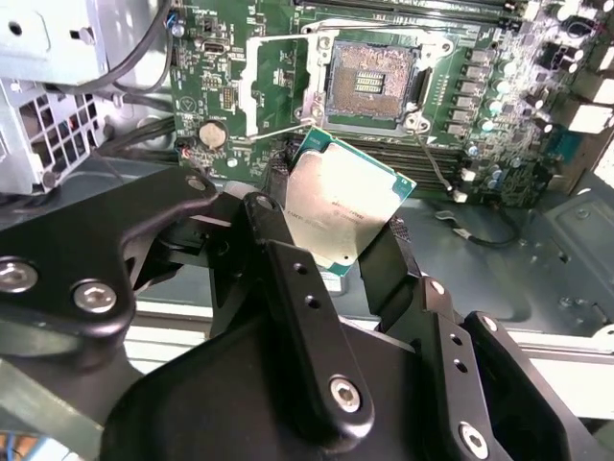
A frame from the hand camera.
camera to the green motherboard at column 216, row 73 distance pls
[A] 883 mm
[B] 488 mm
[C] 270 mm
=> [C]
what is distance of the spot at pixel column 498, row 377 to the camera
[A] 180 mm
[B] 56 mm
[C] 101 mm
=> [C]
Let me know how far beyond the spot at pixel column 388, row 318 the spot at pixel column 196, row 271 sits along the viewing direction.
[A] 55 mm
[B] 110 mm
[C] 78 mm
=> [B]
Hey, which is nearer the camera, the spot at pixel column 400, row 243 or the spot at pixel column 520, row 271?
[A] the spot at pixel column 400, row 243
[B] the spot at pixel column 520, row 271
=> [A]
Pick the nearer of the spot at pixel column 352, row 19 and the spot at pixel column 410, row 132.
[A] the spot at pixel column 352, row 19
[B] the spot at pixel column 410, row 132
=> [A]
